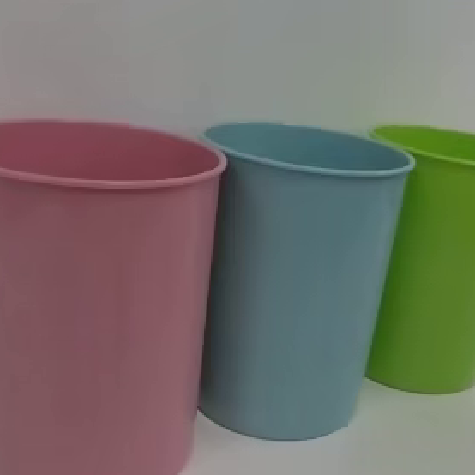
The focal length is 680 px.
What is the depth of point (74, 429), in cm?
41.6
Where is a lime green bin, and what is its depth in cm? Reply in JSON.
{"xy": [462, 223], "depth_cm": 56.6}
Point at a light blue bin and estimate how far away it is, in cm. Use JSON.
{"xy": [302, 242], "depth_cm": 46.7}
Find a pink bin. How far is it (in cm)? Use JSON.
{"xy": [88, 285], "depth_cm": 37.4}
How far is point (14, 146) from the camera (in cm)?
44.9
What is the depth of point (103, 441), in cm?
42.5
